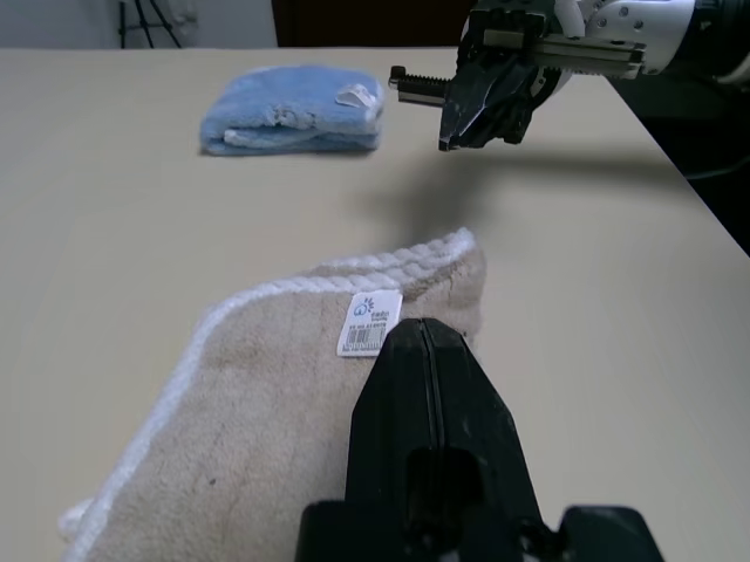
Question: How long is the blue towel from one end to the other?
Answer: 0.161 m

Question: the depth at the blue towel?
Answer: 0.411 m

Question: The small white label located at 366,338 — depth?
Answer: 0.201 m

